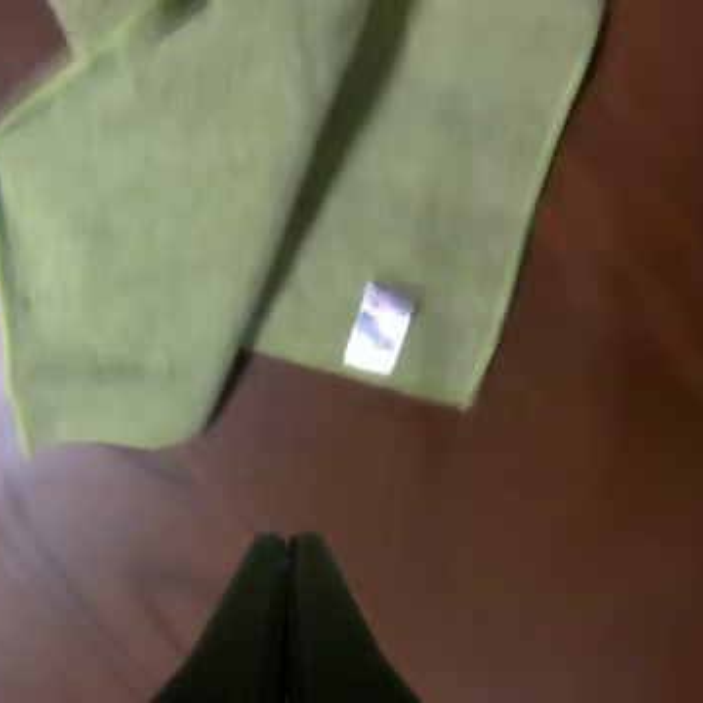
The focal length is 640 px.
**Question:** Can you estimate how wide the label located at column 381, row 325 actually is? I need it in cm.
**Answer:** 2.1 centimetres

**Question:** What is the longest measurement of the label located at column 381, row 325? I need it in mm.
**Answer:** 37 millimetres

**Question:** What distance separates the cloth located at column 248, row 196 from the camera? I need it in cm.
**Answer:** 26.1 centimetres

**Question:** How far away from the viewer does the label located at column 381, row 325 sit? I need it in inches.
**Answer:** 10.4 inches

